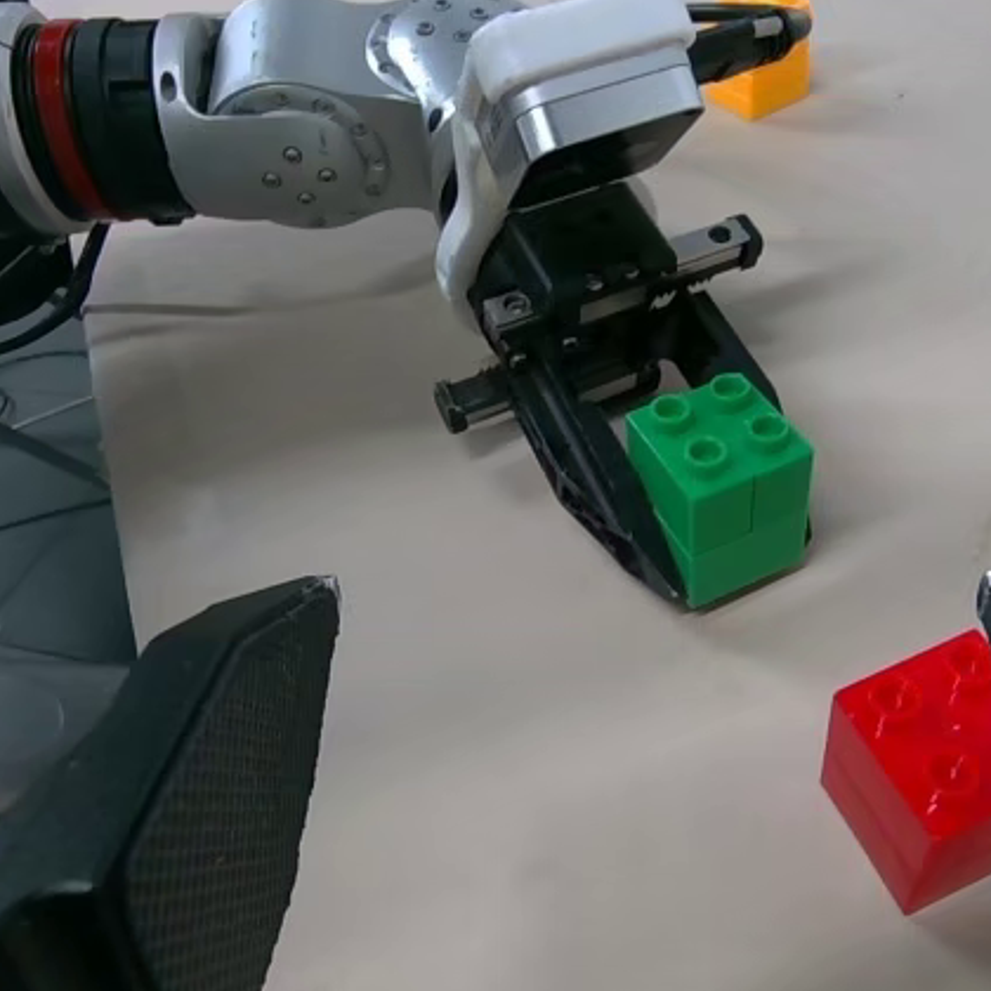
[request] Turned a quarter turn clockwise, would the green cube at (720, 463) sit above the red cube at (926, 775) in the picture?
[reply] yes
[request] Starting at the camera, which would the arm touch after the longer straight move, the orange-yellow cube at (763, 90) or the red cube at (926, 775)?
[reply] the orange-yellow cube
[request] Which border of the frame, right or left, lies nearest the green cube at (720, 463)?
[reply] right
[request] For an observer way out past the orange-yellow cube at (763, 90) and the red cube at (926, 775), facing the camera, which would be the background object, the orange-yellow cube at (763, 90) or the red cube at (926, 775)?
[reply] the red cube
